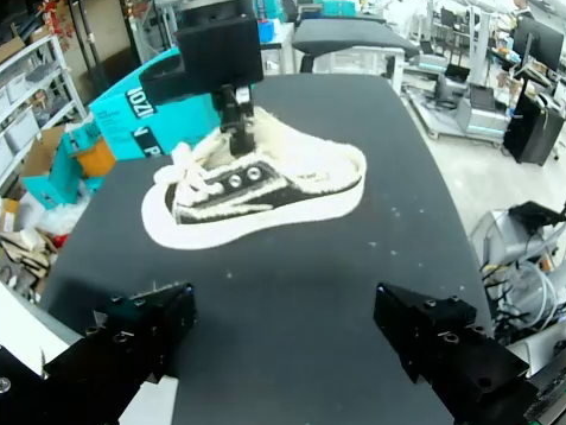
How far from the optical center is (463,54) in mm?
2651

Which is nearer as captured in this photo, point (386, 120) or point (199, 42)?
point (199, 42)

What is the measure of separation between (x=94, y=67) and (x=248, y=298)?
2675 millimetres

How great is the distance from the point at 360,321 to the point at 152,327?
8.73 inches

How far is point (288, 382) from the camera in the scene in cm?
20.5

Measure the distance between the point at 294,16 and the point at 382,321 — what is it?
578.2 centimetres

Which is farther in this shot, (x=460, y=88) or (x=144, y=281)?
(x=460, y=88)

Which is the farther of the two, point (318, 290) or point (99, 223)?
point (99, 223)

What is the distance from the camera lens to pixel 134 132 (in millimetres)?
429

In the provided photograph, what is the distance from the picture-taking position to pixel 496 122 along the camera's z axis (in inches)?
53.79

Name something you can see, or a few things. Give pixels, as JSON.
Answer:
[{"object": "shoe", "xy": [254, 186]}]

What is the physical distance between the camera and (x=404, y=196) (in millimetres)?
340

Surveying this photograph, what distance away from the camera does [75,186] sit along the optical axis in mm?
1282

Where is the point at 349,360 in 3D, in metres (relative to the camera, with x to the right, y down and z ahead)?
(0.065, 0.148, 0.212)

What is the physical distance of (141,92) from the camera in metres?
0.359

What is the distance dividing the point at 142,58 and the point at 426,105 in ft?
13.013

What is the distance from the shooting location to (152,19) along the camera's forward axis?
259.2 centimetres

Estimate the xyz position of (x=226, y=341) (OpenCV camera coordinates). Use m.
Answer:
(-0.061, 0.138, 0.239)
